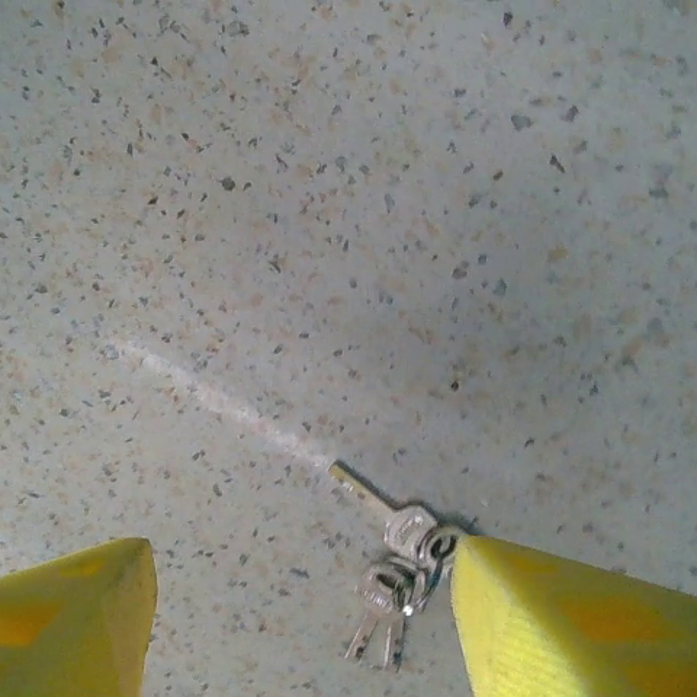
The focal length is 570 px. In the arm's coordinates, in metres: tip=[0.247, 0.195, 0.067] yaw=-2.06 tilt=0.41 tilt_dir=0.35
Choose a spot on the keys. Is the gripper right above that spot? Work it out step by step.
Keys: at (397, 569)
Where the gripper would land: (372, 444)
Gap right in the image ≈ 0.007 m
Gap up in the image ≈ -0.035 m
Image right, in the arm's axes = (cos(yaw), sin(yaw)) = (cos(-2.06), sin(-2.06)) = (-0.470, -0.883)
Image up, in the arm's axes = (-sin(yaw), cos(yaw)) = (0.883, -0.470)
Move = gap right × image right + gap up × image up = 0.007 × (-0.470, -0.883) + (-0.035) × (0.883, -0.470) = (-0.034, 0.010) m
Target = tip + move = (0.247, 0.195) + (-0.034, 0.010) = (0.213, 0.205) m
Length of the move = √((-0.034)² + 0.010²) = 0.035 m
Lined up (within 0.02 m)? 0.035 ≥ 0.02, so no
